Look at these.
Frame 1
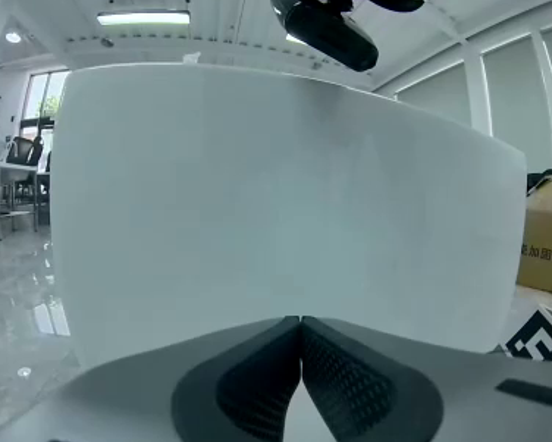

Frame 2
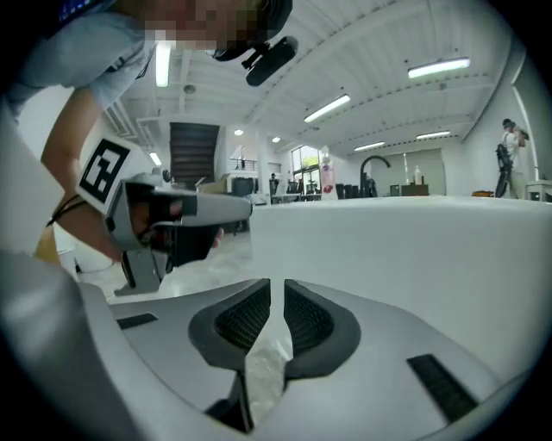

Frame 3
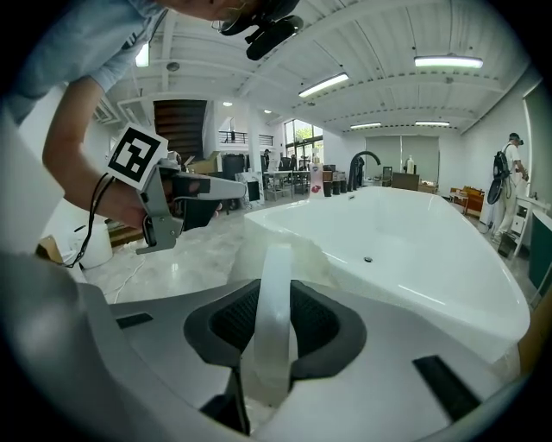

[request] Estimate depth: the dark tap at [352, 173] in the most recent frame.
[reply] 0.82 metres.
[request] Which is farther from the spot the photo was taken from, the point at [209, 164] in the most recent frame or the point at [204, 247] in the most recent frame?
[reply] The farther one is the point at [209, 164] in the most recent frame.
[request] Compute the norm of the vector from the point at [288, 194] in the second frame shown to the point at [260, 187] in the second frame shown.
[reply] Just about 0.76 metres.
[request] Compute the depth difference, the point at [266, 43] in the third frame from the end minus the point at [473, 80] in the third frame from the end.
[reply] Roughly 0.91 metres farther from the camera.
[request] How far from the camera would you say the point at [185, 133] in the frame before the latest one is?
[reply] That's 2.62 metres.
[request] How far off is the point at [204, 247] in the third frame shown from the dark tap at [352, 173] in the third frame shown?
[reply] Roughly 1.53 metres.
